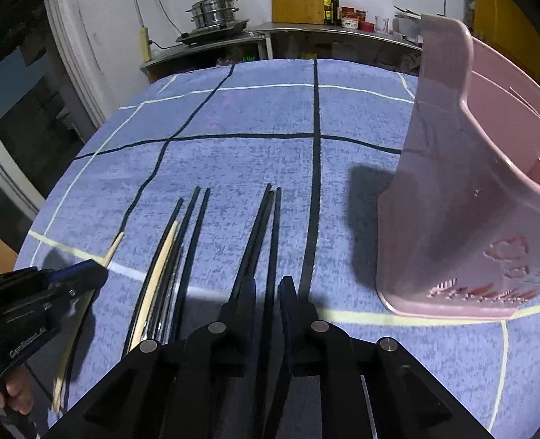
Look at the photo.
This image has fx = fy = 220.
Q1. Between the point at (422, 358) and the point at (230, 105), which is further from where the shot was taken?
A1. the point at (230, 105)

Q2. The point at (116, 308) — depth?
A2. approximately 115 millimetres

Q3. Which is farther out, the point at (279, 65) or the point at (213, 359)?
A3. the point at (279, 65)

Q4. What's the distance from my viewpoint to the point at (263, 103)?
A4. approximately 242 millimetres

Q5. Guess how far the point at (246, 414) is from the lens.
A5. approximately 78 millimetres

